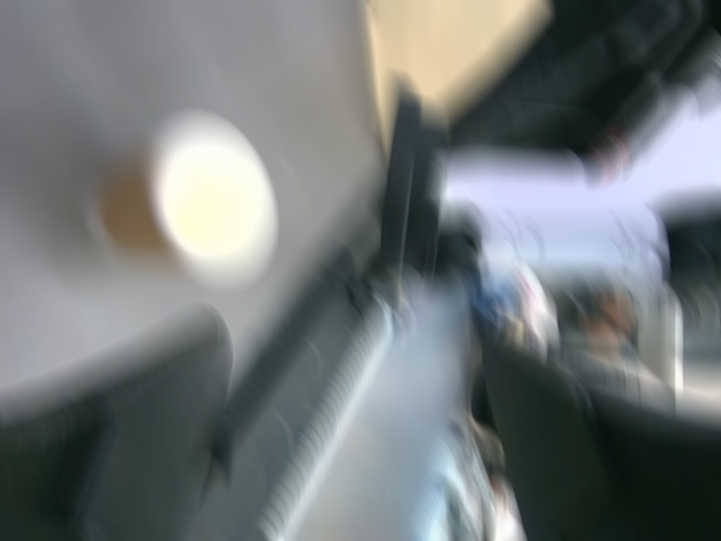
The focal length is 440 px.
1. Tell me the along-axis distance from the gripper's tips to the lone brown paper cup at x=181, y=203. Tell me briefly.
About 0.102 m along the axis.
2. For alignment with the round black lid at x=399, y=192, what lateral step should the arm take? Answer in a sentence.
My estimate is 0.017 m right.
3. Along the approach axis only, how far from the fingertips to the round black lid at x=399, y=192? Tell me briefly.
Approx. 0.042 m.
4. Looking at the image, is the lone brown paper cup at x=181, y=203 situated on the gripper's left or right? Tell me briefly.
Left.
